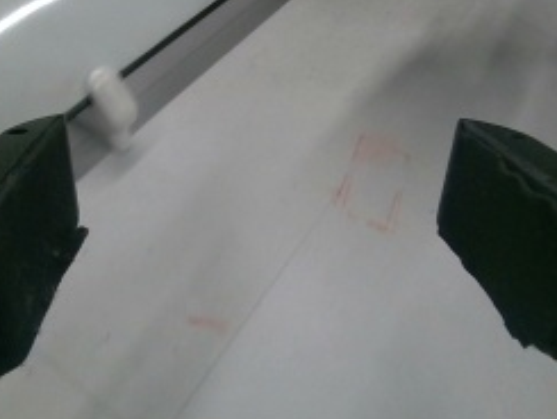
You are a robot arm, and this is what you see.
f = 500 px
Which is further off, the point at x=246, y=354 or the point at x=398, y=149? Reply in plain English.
Of the point at x=246, y=354 and the point at x=398, y=149, the more distant from the viewpoint is the point at x=398, y=149.
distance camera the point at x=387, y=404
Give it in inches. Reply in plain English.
The point at x=387, y=404 lies at roughly 6.7 inches from the camera.
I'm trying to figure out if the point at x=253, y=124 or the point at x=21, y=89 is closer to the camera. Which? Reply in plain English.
Between the point at x=253, y=124 and the point at x=21, y=89, the one more in the foreground is the point at x=21, y=89.
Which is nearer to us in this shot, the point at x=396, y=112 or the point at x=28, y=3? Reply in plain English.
The nearer to the camera, of the point at x=396, y=112 and the point at x=28, y=3, is the point at x=28, y=3.
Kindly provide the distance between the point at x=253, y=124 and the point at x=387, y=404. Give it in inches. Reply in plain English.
The distance of the point at x=253, y=124 from the point at x=387, y=404 is about 4.8 inches.
